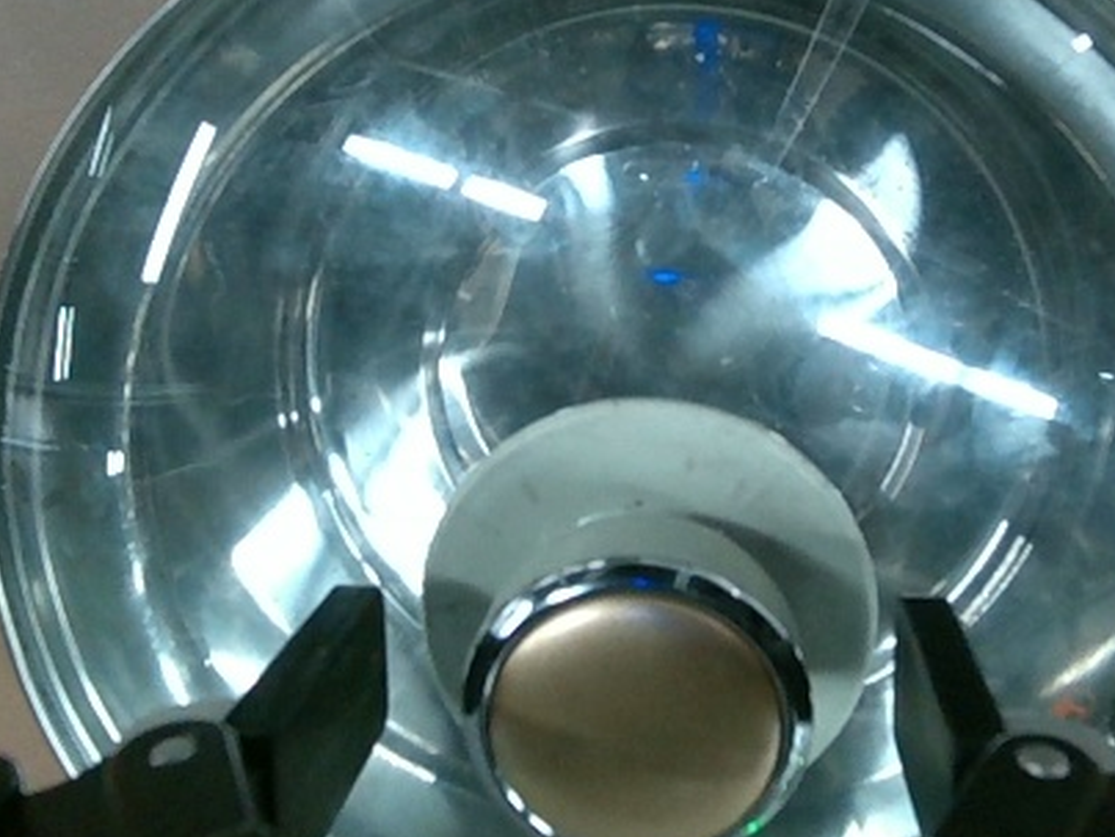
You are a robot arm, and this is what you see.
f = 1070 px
For a two-finger grasp, how wide is the tan knob?
Options: 36 mm | 97 mm | 22 mm | 59 mm
=> 36 mm
